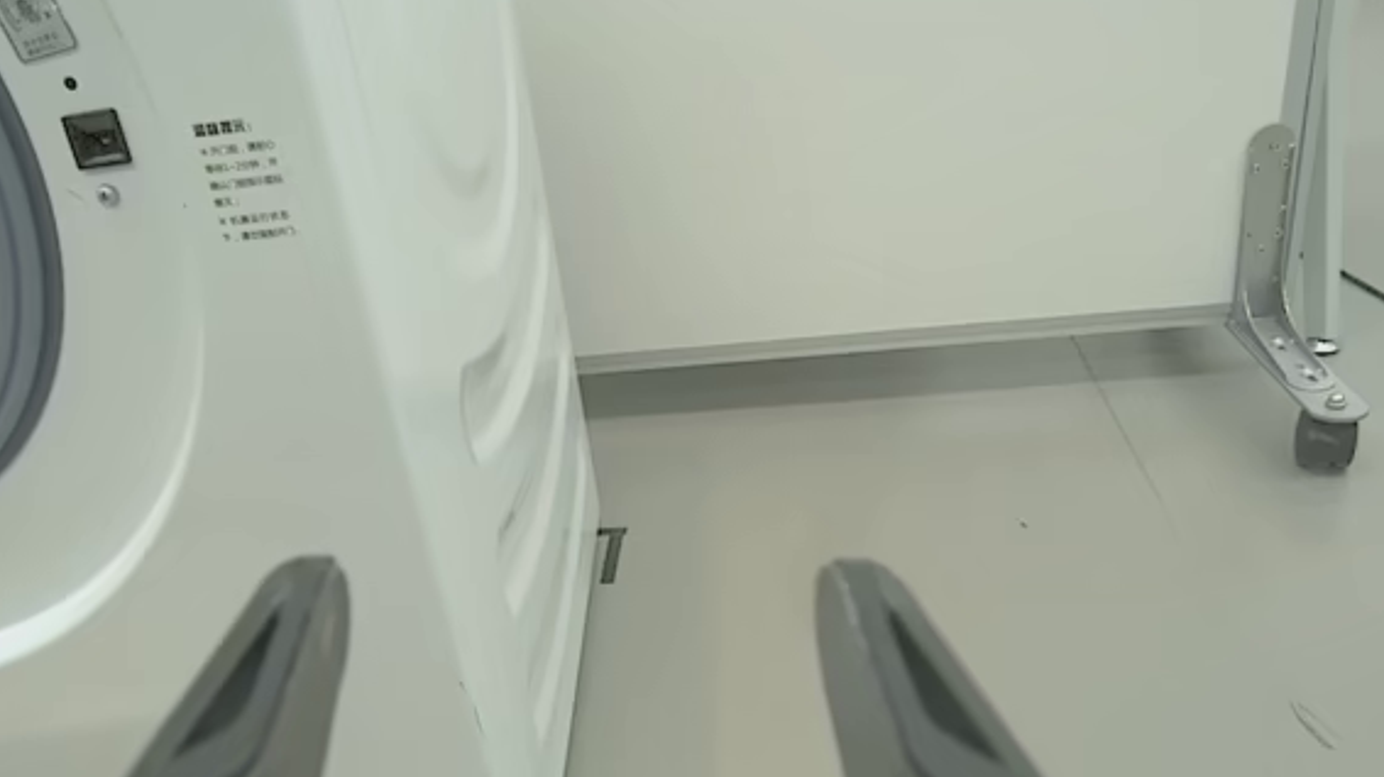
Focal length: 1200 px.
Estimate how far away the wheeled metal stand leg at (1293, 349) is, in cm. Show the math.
Physical size ≈ 24.9 cm
Endpoints: (1244, 159), (1325, 471)
Size in pixels = √((1325 − 1244)² + (471 − 159)²) = 322 px
Depth = focal length × physical size / size in pixels = 1200 × 24.9 / 322 = 92.8 cm
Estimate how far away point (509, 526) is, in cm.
62.5
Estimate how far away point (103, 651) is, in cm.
53.1
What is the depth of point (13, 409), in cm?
48.9
